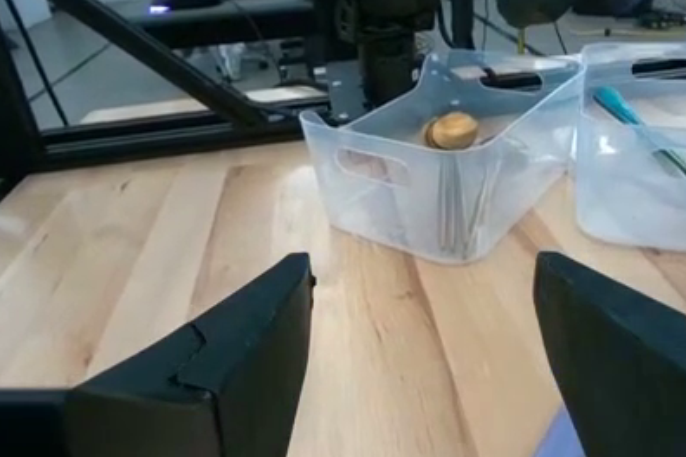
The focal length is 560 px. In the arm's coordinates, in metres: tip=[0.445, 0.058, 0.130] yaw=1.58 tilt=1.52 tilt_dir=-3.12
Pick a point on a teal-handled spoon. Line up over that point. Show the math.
Teal-handled spoon: at (645, 135)
Where the gripper would land: below the picture
Offset right in the picture ≈ 0.131 m
Offset up in the picture ≈ 0.197 m
Picture right, in the arm's axes = (cos(yaw), sin(yaw)) = (cos(1.58), sin(1.58)) = (-0.009, 1.000)
Picture up, in the arm's axes = (-sin(yaw), cos(yaw)) = (-1.000, -0.009)
Move = offset right * picture right + offset up * picture up = 0.131 * (-0.009, 1.000) + 0.197 * (-1.000, -0.009) = (-0.198, 0.129) m
Goal = tip + move = (0.445, 0.058) + (-0.198, 0.129) = (0.247, 0.187) m
Length of the move = sqrt((-0.198)^2 + 0.129^2) = 0.236 m
Lined up before the move (within 0.02 m)? 0.236 >= 0.02, so no
